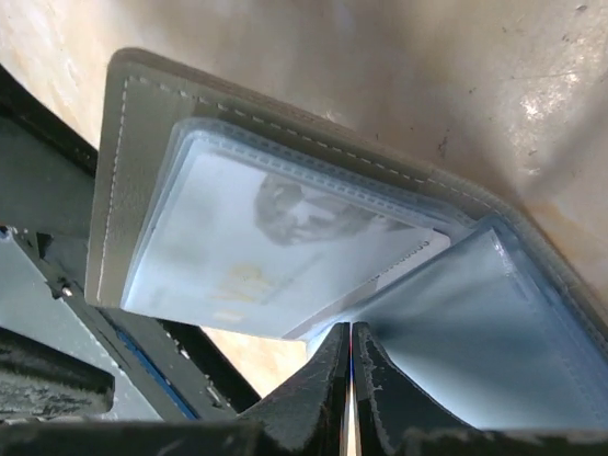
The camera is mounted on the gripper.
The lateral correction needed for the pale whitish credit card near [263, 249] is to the left.
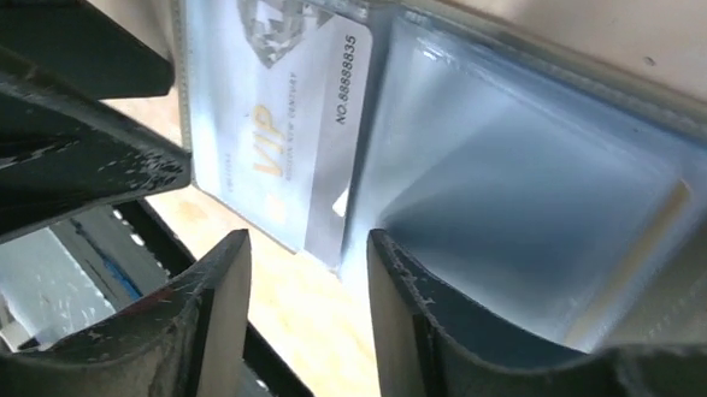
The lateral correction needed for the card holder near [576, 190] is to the right.
